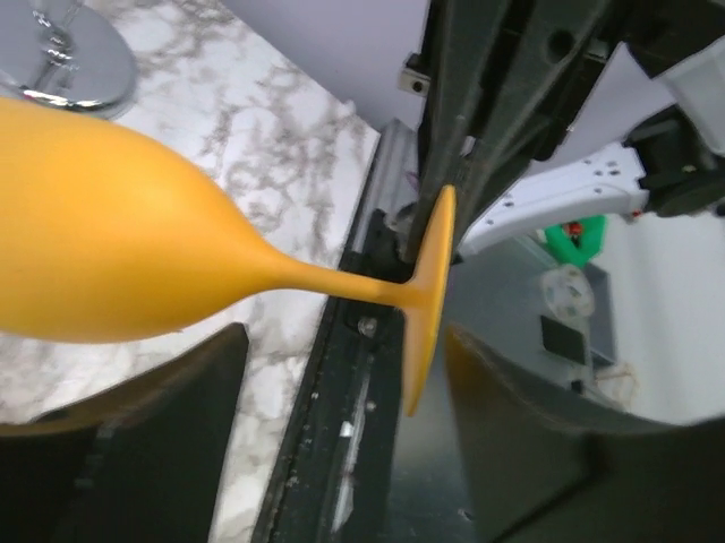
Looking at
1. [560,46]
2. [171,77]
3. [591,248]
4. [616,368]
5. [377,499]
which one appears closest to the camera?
[560,46]

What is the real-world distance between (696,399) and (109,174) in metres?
2.52

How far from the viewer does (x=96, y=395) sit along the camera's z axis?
89 mm

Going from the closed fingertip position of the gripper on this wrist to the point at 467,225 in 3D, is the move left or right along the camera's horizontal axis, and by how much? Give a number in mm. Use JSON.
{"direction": "right", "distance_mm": 44}

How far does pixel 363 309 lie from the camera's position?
569mm

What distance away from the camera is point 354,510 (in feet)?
1.54

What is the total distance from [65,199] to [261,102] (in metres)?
0.54

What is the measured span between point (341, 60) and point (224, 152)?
0.934ft

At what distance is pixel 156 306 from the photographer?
12.5 centimetres

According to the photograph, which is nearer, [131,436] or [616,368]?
[131,436]

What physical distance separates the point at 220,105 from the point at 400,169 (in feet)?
0.99

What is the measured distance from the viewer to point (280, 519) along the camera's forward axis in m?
0.42

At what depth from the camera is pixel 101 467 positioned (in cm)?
6.6

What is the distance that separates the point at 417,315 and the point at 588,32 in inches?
3.92

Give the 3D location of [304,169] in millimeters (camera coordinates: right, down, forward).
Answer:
(-84, -147, 604)

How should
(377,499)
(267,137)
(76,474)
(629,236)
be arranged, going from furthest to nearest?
(629,236) > (267,137) > (377,499) > (76,474)

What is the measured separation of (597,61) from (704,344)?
247.7cm

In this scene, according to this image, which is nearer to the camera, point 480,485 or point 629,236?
point 480,485

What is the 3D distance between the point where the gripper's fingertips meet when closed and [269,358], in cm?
34.4

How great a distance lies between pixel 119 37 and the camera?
0.49 meters

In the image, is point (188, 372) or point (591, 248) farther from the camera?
point (591, 248)

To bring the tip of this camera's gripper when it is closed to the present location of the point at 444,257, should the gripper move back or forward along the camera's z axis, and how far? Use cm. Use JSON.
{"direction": "back", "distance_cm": 2.6}

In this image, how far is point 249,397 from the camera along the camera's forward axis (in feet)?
1.46

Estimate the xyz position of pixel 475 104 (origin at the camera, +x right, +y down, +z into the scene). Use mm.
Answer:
(35, -56, 144)

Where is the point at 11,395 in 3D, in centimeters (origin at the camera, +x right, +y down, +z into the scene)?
(-26.7, 8.9, 33.1)

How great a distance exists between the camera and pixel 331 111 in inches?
26.87

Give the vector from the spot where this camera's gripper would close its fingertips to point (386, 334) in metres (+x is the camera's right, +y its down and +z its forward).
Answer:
(0.033, 0.056, 0.431)
